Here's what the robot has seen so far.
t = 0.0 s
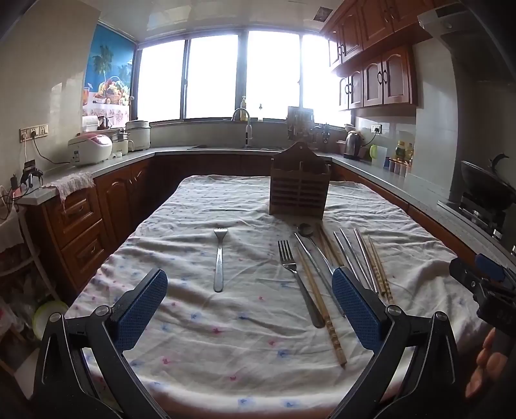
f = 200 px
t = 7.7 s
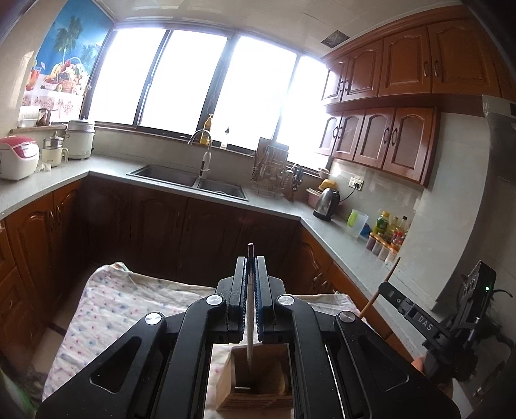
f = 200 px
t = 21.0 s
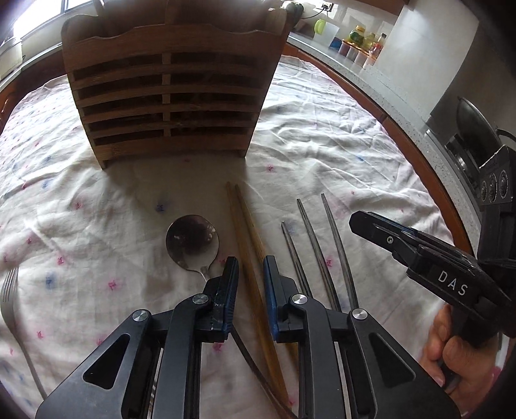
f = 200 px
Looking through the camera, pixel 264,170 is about 18 cm away.
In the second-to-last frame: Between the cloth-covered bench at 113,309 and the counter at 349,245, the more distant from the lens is the counter.
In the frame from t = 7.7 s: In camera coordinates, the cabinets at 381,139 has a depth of 96 cm.
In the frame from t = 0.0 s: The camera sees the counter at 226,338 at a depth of 18 cm.
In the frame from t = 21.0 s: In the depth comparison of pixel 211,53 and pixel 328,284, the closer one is pixel 211,53.
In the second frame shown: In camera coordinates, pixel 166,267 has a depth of 118 cm.
